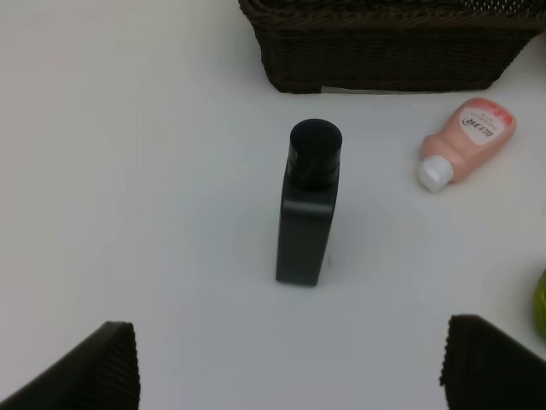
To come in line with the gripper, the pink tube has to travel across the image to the left.
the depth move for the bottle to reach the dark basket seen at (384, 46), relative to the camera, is farther
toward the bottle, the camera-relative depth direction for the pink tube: closer
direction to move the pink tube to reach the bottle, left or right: left
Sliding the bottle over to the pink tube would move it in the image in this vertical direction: up.
